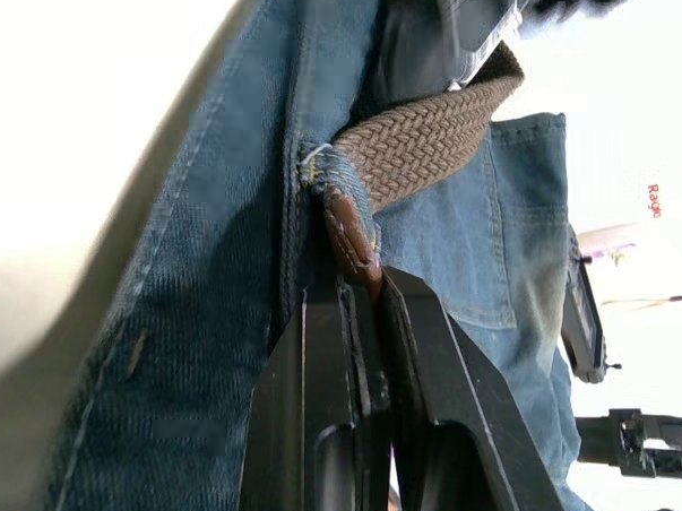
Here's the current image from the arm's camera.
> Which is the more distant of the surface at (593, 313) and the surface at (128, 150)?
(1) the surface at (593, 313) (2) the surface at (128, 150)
(1)
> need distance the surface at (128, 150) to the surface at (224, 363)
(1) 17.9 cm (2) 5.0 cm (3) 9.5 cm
(2)
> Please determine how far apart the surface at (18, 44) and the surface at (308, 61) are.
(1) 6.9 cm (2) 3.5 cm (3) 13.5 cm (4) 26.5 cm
(1)
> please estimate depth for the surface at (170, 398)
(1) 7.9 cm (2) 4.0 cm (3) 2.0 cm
(1)
